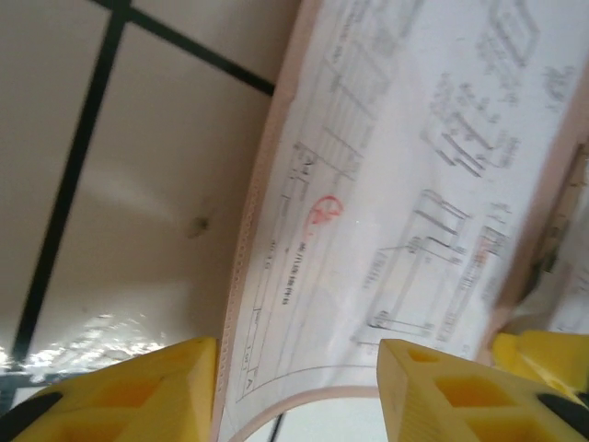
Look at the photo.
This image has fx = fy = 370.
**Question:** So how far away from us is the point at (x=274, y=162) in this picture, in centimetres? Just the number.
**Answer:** 12.3

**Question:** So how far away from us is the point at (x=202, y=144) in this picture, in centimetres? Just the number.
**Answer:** 10.8

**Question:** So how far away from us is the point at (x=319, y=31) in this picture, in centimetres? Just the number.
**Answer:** 12.0

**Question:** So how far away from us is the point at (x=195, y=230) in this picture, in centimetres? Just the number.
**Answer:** 11.3

